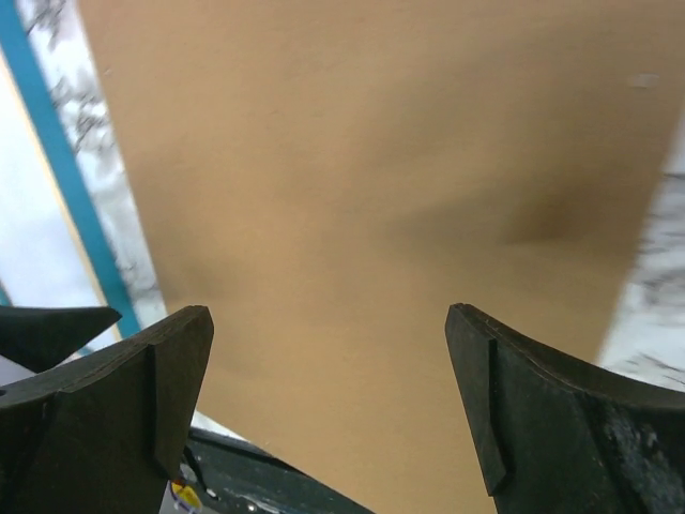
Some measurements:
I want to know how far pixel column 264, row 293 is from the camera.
About 27.7 centimetres.
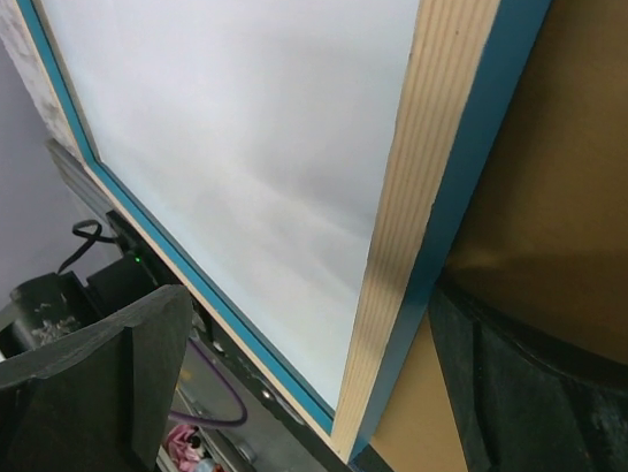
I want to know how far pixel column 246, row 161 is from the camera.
About 20.4 centimetres.
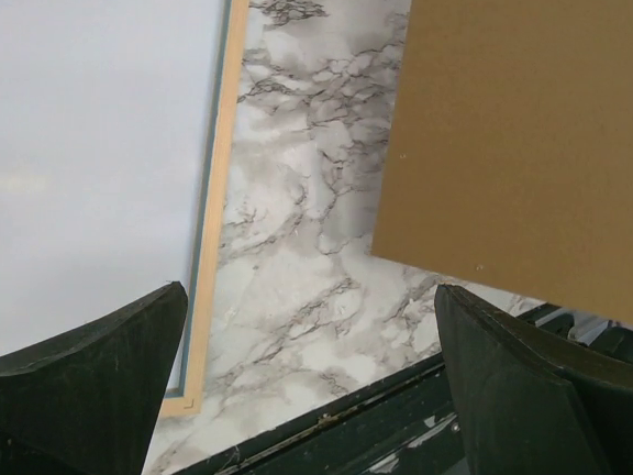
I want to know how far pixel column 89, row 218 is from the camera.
About 31.5 centimetres.
